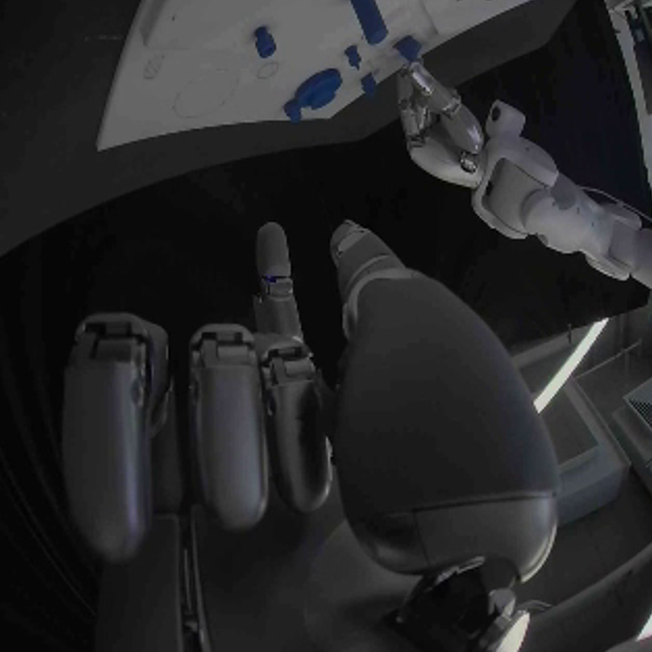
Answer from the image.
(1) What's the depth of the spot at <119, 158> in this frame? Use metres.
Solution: around 0.215 m
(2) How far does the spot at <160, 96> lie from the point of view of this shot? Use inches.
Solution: around 6.7 in
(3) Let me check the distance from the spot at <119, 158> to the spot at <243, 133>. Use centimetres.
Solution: around 18.0 cm
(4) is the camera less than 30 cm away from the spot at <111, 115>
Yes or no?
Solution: yes
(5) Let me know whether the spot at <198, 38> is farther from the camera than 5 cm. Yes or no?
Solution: yes
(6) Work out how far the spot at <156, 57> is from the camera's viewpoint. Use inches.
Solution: around 5.1 in
